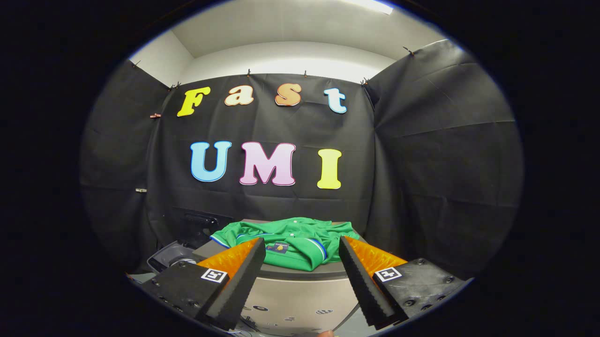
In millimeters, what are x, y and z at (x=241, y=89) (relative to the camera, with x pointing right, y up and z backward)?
(-496, 782, -967)

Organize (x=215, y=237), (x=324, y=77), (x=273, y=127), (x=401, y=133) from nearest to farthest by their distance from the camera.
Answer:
1. (x=215, y=237)
2. (x=401, y=133)
3. (x=273, y=127)
4. (x=324, y=77)

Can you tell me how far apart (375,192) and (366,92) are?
0.989 meters

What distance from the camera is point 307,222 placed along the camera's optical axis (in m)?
0.438

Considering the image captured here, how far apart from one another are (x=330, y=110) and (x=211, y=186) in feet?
3.431

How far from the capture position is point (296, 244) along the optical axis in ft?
0.901

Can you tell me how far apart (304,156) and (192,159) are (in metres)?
0.789

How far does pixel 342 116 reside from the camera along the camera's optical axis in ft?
3.522

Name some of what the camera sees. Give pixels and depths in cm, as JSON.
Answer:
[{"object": "dark lid", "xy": [199, 227], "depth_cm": 49.2}, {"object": "green shirt", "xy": [290, 241], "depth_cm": 29.0}, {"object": "washer", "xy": [300, 286], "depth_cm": 20.0}]

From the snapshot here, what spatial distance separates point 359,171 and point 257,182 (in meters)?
0.689

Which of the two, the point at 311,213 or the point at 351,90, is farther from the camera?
the point at 351,90

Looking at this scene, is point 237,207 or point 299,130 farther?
point 299,130

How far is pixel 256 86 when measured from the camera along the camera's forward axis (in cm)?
99.0

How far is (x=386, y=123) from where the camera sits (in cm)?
91.4

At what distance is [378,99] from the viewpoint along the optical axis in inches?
37.83

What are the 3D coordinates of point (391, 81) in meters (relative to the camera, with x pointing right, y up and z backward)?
(0.610, 0.752, -0.744)

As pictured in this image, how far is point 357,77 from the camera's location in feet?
3.732

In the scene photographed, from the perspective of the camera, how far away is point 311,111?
104.2cm
